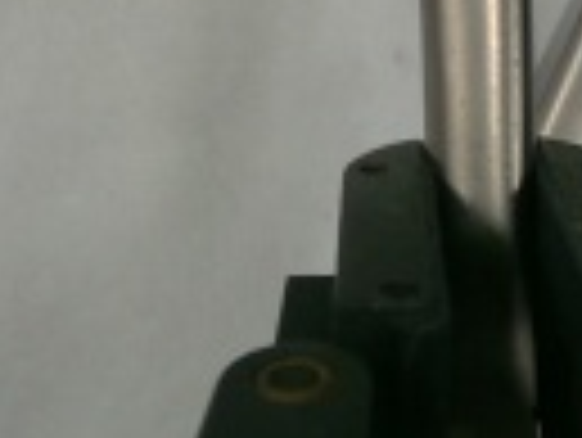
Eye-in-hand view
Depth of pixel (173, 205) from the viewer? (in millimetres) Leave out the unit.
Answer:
147
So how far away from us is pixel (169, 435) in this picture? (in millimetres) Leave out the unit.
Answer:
148
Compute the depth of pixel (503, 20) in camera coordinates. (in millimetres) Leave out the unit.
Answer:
85
